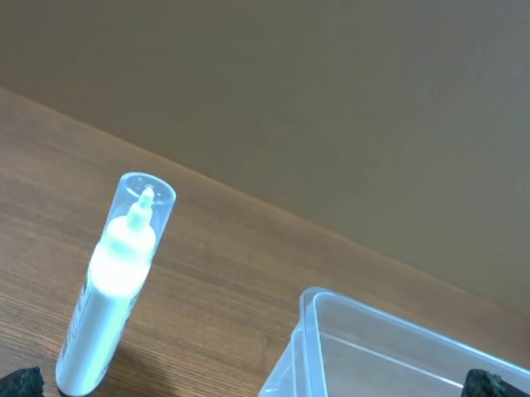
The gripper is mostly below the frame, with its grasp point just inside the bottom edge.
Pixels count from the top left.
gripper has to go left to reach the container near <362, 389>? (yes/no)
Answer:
no
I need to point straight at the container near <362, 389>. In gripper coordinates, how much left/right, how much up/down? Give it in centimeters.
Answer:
7.8 cm to the right, then 16.4 cm down
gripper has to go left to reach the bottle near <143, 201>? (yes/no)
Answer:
yes
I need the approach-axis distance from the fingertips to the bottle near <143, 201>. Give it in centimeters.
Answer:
13.7 cm
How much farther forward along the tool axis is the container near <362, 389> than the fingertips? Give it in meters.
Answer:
0.162 m
